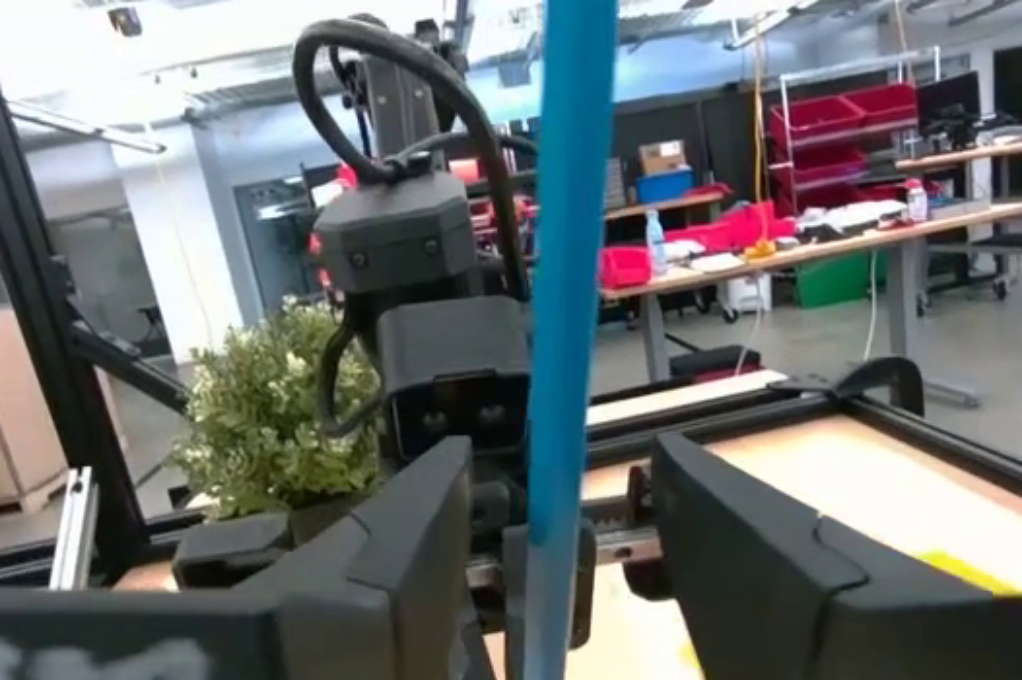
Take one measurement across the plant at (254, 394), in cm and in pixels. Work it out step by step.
True size ≈ 14.3 cm
Edge pixels: (231, 329), (296, 508)
Apparent size = √((296 - 231)² + (508 - 329)²) = 190 px
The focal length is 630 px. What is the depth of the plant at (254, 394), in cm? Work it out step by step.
Distance = focal length · true size / apparent size = 630 · 14.3 / 190 = 47.4 cm
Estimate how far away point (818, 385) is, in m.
0.657
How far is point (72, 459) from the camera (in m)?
0.566
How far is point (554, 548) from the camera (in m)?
0.105
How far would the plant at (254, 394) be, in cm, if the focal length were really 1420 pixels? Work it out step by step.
Distance = focal length · true size / apparent size = 1420 · 14.3 / 190 = 106.9 cm
